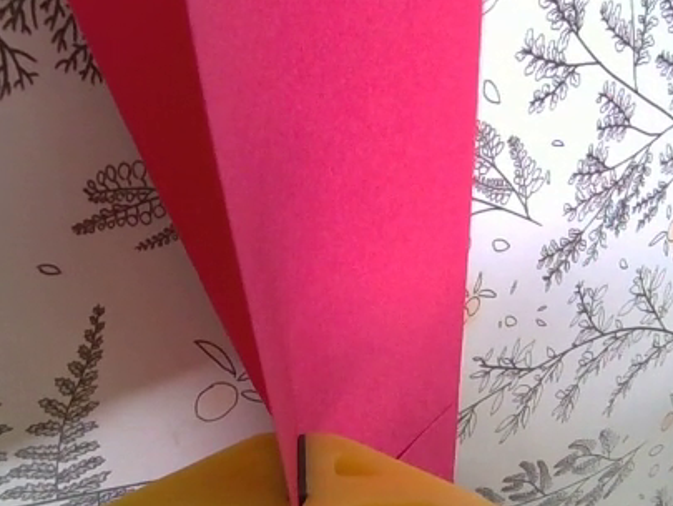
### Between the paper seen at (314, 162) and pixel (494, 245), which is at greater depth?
Pixel (494, 245) sits farther back.

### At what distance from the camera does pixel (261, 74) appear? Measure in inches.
The depth is 3.6 inches.

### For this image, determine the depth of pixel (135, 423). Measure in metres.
Approximately 0.106 metres.

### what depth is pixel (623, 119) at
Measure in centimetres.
It's roughly 16.9 centimetres from the lens.

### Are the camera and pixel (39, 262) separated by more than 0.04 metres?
yes

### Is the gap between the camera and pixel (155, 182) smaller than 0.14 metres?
yes

